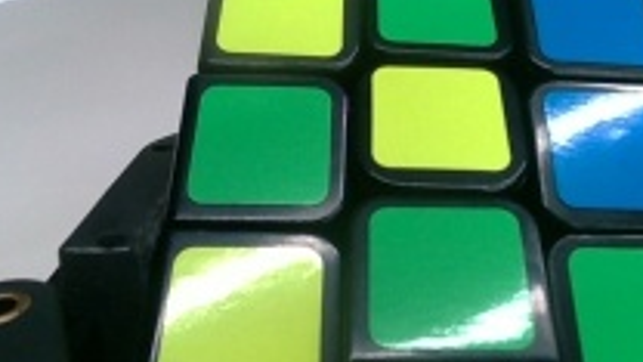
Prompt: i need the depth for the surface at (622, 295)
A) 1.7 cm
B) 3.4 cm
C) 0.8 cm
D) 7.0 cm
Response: D

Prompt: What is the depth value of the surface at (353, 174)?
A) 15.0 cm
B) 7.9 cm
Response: B

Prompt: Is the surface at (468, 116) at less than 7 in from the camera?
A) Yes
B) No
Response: A

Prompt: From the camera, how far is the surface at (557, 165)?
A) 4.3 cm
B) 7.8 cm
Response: B

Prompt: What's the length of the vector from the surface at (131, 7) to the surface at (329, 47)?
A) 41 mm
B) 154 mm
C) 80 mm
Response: C

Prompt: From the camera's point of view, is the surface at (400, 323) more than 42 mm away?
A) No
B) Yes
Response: B

